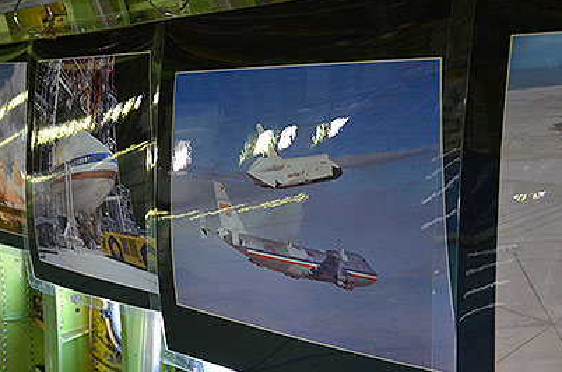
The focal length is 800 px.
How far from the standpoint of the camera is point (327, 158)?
2.40 metres

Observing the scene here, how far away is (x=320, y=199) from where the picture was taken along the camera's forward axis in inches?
95.9

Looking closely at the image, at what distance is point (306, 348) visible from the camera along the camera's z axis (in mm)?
2553

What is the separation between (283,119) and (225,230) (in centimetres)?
52

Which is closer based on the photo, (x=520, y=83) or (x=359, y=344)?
(x=520, y=83)

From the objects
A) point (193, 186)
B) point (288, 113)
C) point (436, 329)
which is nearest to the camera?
point (436, 329)

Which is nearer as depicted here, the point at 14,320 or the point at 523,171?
the point at 523,171

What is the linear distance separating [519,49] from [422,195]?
1.58 ft

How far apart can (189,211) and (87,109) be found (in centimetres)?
109

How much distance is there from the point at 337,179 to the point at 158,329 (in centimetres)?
258

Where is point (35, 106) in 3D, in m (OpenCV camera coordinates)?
(-1.30, -0.42, 4.31)

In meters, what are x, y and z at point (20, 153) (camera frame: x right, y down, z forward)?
(-1.54, -0.19, 4.80)

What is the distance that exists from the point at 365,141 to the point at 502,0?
0.58 metres

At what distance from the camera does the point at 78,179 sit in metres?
3.98

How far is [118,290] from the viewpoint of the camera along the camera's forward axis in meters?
3.80

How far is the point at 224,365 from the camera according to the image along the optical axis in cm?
297

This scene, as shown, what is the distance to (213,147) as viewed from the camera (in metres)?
2.89

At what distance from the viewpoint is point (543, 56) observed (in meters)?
1.78

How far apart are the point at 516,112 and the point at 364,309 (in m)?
0.80

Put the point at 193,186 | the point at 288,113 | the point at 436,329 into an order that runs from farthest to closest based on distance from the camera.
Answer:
the point at 193,186
the point at 288,113
the point at 436,329

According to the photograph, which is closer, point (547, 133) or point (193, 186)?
point (547, 133)

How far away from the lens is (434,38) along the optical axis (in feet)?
6.79

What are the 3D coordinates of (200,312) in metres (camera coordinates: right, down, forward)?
(-0.30, 0.48, 3.04)
